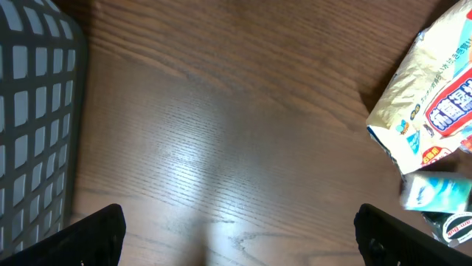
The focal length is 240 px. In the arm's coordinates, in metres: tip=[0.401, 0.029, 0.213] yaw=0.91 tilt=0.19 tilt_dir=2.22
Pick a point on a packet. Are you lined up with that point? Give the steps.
Packet: pixel (420, 117)
Spot straight below the gripper: (228, 114)
Gap right in the image ≈ 0.215 m
Gap up in the image ≈ 0.007 m
Image right, in the arm's axes = (cos(yaw), sin(yaw)) = (cos(0.91), sin(0.91)) = (0.614, 0.790)
Image up, in the arm's axes = (-sin(yaw), cos(yaw)) = (-0.790, 0.614)
Move = gap right × image right + gap up × image up = 0.215 × (0.614, 0.790) + 0.007 × (-0.790, 0.614) = (0.126, 0.174) m
New position = tip + move = (0.401, 0.029) + (0.126, 0.174) = (0.527, 0.203) m
Length of the move = √(0.126² + 0.174²) = 0.215 m
Lined up (within 0.02 m)? 0.215 ≥ 0.02, so no
